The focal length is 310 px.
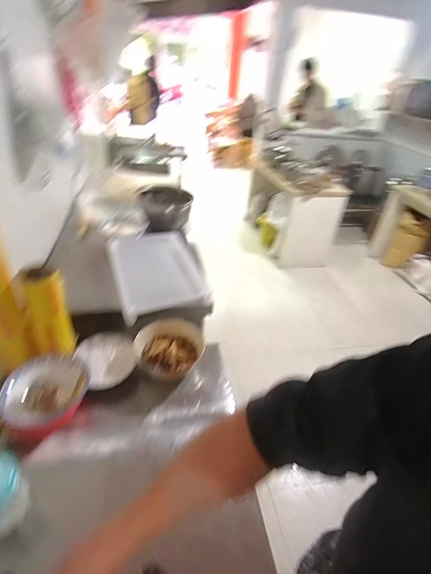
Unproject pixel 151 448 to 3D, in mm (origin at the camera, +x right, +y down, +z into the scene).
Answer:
(-159, 403, 778)

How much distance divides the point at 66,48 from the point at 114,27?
222 millimetres

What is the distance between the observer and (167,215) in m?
1.40

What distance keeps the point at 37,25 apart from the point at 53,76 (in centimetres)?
17.6

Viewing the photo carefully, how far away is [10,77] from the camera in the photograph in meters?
0.89

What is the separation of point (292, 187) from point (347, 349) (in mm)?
1482

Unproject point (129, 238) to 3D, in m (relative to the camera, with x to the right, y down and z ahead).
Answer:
(-0.350, -0.195, 1.265)

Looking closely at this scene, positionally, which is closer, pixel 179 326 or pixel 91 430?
pixel 91 430

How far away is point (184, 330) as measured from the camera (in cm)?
97.7

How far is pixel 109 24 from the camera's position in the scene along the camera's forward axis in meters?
1.30

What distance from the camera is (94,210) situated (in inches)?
63.43

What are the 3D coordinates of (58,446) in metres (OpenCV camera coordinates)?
(-0.371, 0.378, 0.739)

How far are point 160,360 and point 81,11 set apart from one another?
141.5 cm

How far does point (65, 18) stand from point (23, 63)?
0.814 ft

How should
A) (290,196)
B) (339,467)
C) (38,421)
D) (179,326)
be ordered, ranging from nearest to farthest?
(339,467) → (38,421) → (179,326) → (290,196)

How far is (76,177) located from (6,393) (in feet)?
3.98

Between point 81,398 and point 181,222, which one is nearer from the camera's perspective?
point 81,398

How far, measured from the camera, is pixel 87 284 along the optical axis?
137.4 cm

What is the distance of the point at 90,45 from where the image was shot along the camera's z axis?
1.34 m

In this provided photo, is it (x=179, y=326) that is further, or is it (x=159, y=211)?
(x=159, y=211)

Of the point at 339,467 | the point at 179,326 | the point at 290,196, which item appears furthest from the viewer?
the point at 290,196

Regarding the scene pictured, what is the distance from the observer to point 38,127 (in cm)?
97.7

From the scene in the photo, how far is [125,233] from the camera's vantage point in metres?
1.32
